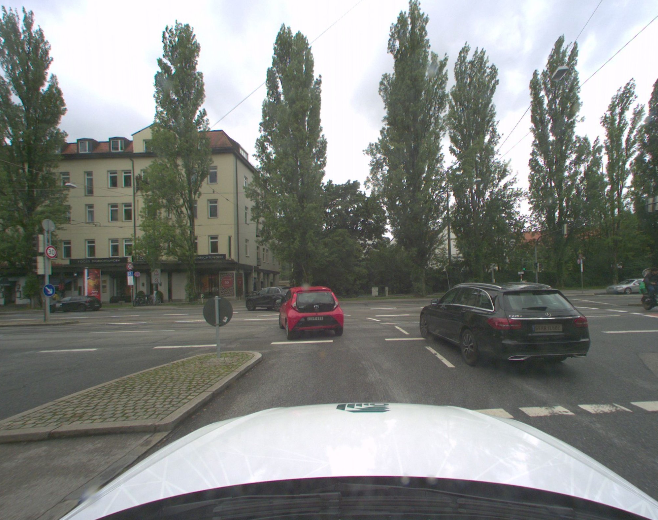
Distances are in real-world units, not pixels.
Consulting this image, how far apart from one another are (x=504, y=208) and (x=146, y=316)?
34193 millimetres

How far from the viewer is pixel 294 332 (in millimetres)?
8615

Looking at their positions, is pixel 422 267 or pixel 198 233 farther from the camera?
pixel 198 233

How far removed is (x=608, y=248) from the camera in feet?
120

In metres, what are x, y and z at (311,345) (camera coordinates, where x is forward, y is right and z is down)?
(8.10, -0.43, 2.16)

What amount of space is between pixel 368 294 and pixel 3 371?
32.6 meters

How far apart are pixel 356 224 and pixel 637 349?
41.6 m

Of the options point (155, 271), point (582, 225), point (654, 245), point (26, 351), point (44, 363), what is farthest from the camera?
point (654, 245)

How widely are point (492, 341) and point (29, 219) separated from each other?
143 feet

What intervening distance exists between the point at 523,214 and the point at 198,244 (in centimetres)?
3929

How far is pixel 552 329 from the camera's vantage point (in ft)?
14.2

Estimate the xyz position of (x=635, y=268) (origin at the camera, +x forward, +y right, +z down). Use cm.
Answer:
(3495, 3664, 94)

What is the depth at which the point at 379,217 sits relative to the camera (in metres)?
50.6

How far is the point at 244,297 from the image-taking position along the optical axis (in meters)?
39.4

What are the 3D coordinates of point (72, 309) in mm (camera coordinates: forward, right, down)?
(29743, -22038, 4339)

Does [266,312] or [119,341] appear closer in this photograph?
[119,341]

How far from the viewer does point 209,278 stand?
4164 cm

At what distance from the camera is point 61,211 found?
38.3 metres

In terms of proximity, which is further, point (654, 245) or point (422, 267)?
point (654, 245)

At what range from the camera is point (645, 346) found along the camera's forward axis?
6101 millimetres

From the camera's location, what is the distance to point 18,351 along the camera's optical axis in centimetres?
937

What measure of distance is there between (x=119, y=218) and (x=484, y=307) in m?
46.5

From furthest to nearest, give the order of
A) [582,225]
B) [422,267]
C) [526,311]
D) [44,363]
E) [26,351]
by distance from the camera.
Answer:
[582,225]
[422,267]
[26,351]
[44,363]
[526,311]
